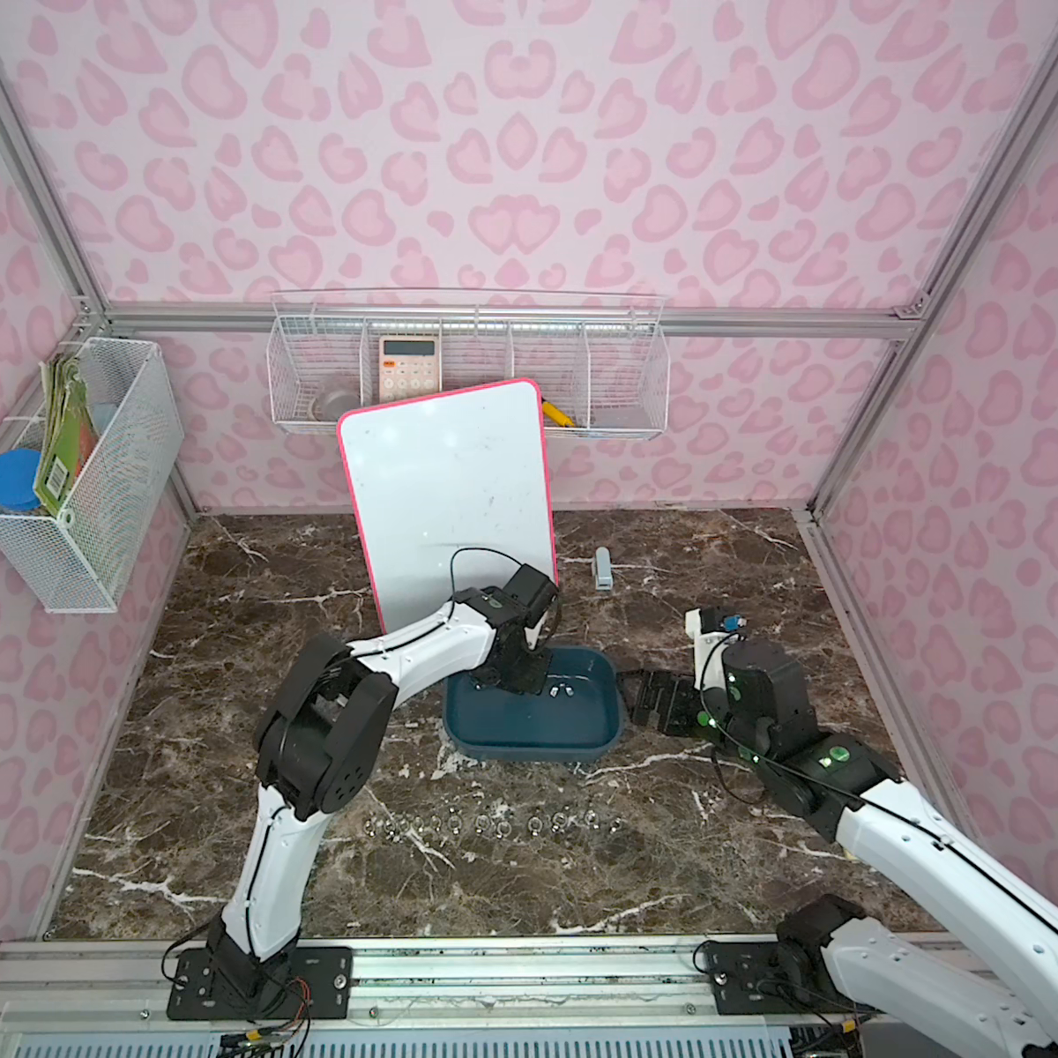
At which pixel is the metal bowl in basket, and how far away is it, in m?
(326, 406), 0.947 m
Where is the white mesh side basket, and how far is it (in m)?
(83, 558), 0.742 m
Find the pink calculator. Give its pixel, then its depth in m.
(408, 365), 0.961 m
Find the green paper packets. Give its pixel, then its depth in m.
(78, 444), 0.747 m
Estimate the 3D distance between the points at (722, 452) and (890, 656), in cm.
43.4
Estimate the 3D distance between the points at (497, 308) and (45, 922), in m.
1.025
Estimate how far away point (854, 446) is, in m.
1.128
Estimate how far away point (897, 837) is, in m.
0.506
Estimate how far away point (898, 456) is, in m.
1.066
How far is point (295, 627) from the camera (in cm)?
107.2
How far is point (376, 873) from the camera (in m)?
0.827
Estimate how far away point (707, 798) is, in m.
0.887
